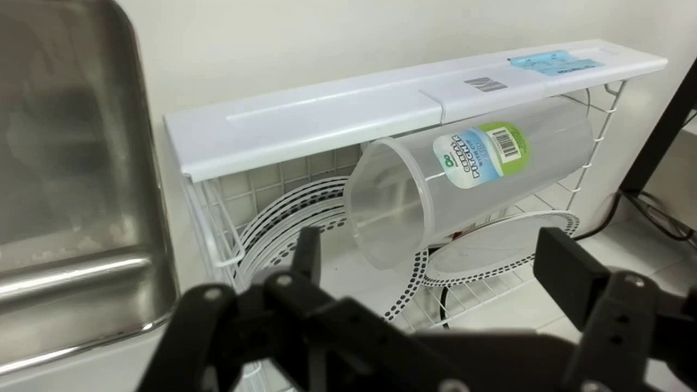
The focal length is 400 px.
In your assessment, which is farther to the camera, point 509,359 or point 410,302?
point 410,302

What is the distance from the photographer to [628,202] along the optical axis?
39.26 inches

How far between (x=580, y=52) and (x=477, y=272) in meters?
0.382

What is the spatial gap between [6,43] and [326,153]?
334mm

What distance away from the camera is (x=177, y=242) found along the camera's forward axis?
18.54 inches

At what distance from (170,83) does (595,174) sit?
84.8cm

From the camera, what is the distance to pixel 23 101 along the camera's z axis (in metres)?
0.430

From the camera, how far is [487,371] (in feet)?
0.275

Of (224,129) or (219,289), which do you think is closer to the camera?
(219,289)

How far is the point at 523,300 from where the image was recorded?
79.2cm

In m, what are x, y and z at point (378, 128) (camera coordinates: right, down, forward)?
(0.022, -0.056, 0.322)

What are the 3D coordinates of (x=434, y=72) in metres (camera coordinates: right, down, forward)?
(0.085, -0.130, 0.413)

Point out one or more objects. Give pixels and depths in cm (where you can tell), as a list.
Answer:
- clear plastic pitcher (468,177)
- rectangular stainless-steel sink (71,163): 48.6 cm
- white wire-and-plastic dish rack (326,122)

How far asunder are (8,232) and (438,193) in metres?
0.531

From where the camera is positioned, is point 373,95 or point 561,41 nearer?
point 373,95

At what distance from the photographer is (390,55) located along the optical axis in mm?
451

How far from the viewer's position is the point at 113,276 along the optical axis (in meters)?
0.558

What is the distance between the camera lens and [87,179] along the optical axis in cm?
50.4
